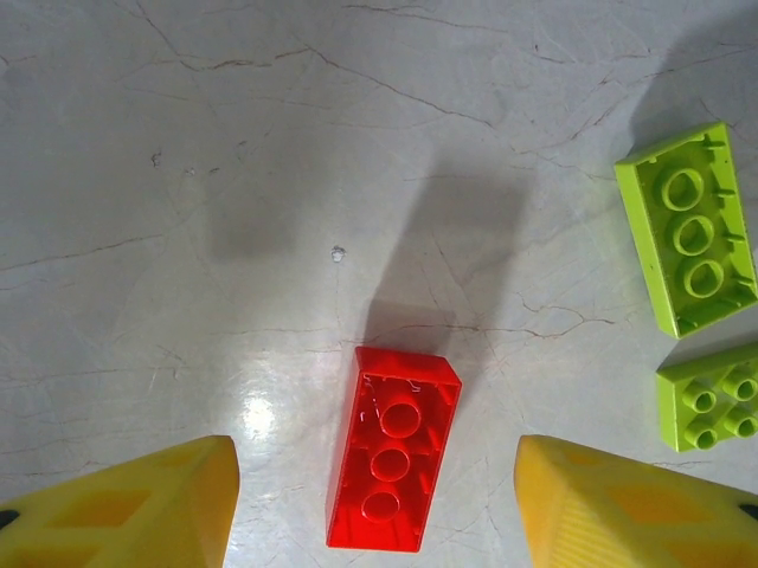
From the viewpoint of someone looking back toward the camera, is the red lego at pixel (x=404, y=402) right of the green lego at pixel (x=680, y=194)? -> yes
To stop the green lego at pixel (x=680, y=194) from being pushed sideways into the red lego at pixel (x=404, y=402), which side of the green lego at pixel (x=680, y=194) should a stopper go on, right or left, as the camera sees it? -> left
